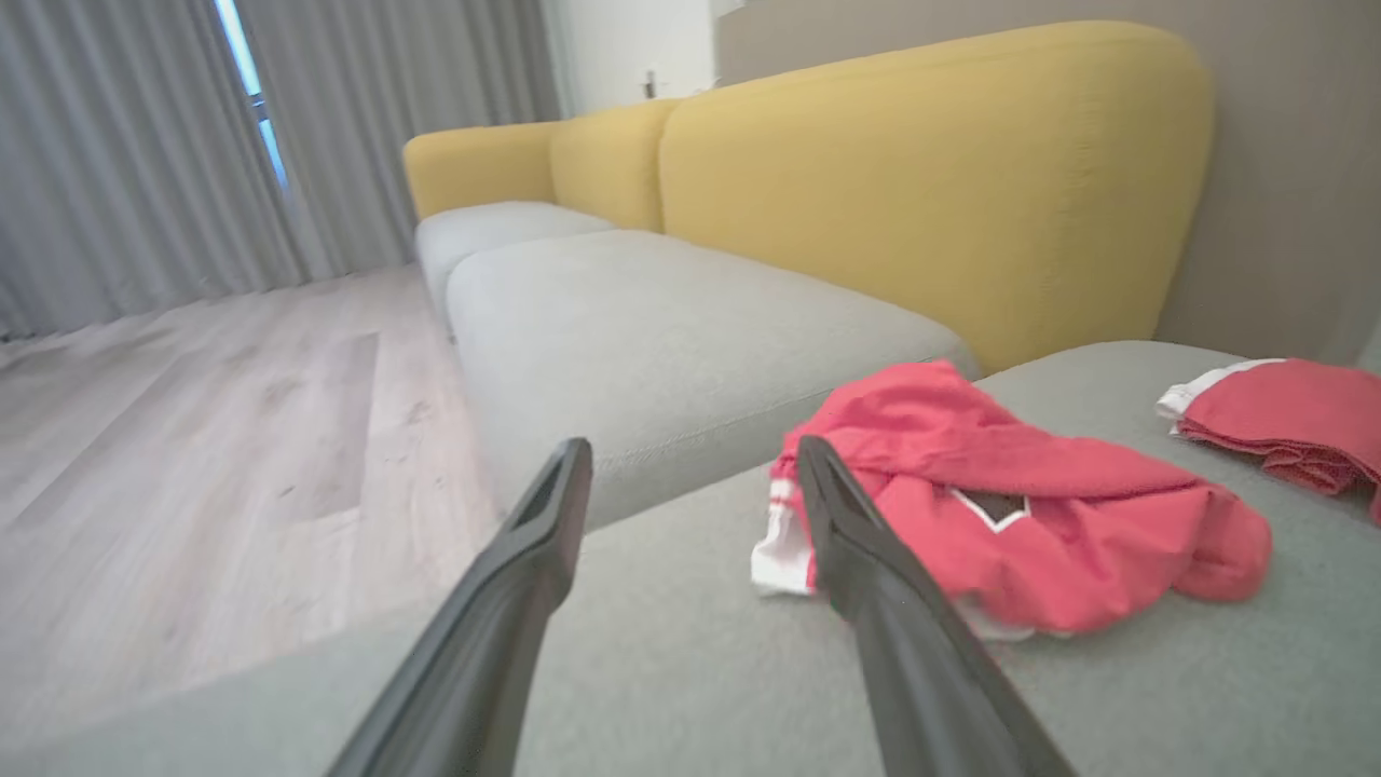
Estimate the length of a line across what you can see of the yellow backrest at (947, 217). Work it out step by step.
Physical size ≈ 42.2 cm
Edges: (919, 49), (969, 343)
Apparent size = sqrt((969 - 919)^2 + (343 - 49)^2) = 298 px
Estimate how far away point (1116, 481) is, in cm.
23.2
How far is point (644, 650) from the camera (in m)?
0.239
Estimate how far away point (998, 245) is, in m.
0.644
